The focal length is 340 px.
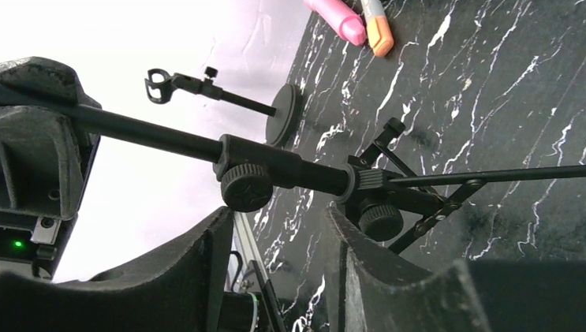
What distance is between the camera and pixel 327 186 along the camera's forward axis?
0.585 ft

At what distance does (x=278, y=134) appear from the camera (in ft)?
1.84

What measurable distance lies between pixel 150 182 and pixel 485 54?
61.0 centimetres

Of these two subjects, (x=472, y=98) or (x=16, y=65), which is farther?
(x=472, y=98)

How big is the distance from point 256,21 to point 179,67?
164mm

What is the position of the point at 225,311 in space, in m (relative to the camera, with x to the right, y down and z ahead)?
(-0.086, 0.185, 0.431)

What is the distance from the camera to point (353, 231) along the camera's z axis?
0.11 m

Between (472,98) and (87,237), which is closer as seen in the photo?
(472,98)

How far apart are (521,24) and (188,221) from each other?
25.97 inches

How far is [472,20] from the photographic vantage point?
25.8 centimetres

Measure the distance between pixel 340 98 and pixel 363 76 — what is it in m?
0.05

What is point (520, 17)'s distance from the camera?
0.22 meters

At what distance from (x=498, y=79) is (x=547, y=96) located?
0.04 m

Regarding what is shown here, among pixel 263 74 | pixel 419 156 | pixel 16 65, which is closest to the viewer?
pixel 16 65

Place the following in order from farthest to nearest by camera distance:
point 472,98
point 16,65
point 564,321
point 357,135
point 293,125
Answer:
point 293,125 > point 357,135 > point 472,98 > point 16,65 > point 564,321

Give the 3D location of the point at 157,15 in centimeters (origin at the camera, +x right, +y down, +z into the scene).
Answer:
(-23.1, -25.6, 58.4)

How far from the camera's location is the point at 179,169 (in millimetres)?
678

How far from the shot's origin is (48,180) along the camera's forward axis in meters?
0.16

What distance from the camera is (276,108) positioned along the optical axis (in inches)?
23.35

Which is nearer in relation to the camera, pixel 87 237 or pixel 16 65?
pixel 16 65

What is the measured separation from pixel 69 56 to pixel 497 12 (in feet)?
2.02

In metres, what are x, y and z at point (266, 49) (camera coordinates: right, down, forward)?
(-0.051, -0.220, 0.649)

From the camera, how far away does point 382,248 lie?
0.09m
